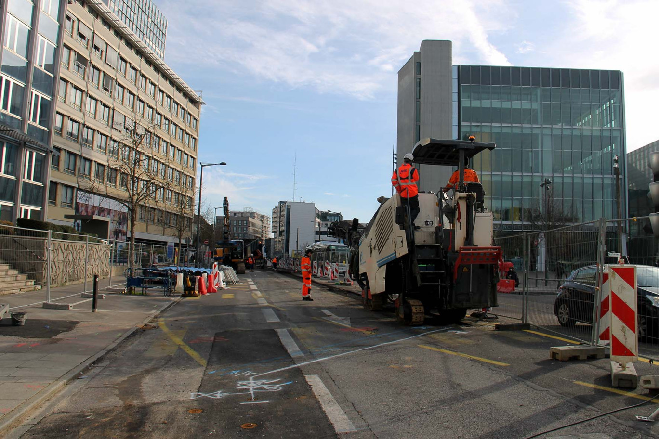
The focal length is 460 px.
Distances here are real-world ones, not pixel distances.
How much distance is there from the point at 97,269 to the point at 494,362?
787 inches

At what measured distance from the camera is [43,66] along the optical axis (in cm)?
2617

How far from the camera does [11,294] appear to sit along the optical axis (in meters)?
12.8

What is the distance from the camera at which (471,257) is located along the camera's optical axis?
9.00 metres

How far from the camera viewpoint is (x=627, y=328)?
556cm

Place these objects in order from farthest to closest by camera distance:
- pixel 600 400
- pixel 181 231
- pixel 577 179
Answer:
pixel 577 179 → pixel 181 231 → pixel 600 400

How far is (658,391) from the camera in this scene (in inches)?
201

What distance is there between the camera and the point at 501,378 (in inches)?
226

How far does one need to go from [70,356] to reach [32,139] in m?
22.6

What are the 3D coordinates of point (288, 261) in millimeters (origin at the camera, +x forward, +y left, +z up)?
(48031, 4324, -4425)

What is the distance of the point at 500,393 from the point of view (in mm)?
5117

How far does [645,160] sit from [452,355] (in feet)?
183

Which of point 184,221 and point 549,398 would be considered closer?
point 549,398

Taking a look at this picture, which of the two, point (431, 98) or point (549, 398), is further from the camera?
point (431, 98)

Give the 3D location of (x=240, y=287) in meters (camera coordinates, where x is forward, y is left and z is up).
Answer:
(23.39, 4.54, -3.46)

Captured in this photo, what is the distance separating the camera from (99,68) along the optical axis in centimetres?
4297

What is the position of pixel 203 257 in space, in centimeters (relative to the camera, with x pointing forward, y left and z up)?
(4716, 1298, -395)

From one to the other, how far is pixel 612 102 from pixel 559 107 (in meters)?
5.97

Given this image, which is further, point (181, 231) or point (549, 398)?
point (181, 231)

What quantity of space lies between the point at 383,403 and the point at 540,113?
53.2 meters

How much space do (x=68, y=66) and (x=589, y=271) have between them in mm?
41960

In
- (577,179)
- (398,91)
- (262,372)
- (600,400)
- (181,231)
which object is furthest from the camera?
(398,91)

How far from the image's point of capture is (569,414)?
14.5 feet
